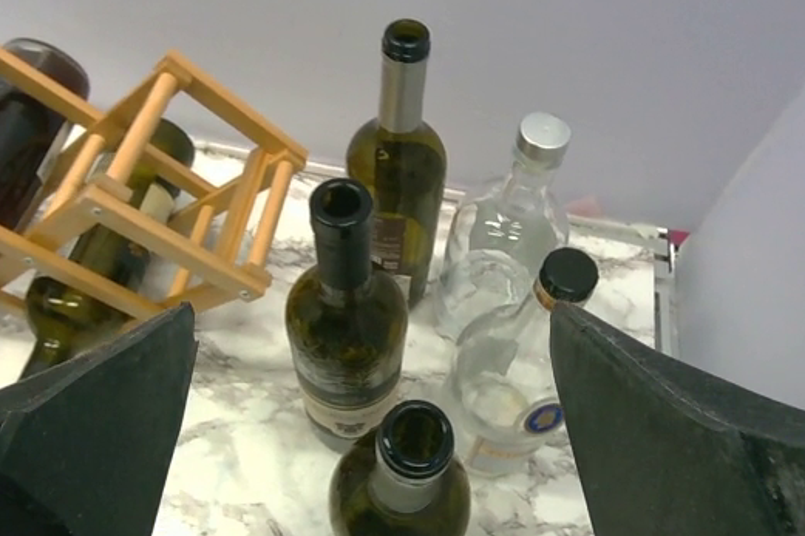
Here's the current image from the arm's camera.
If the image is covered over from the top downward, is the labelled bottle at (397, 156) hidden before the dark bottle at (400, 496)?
yes
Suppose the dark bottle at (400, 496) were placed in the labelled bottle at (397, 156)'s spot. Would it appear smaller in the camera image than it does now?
yes
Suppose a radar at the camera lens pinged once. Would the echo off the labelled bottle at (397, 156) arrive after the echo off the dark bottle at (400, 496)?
yes
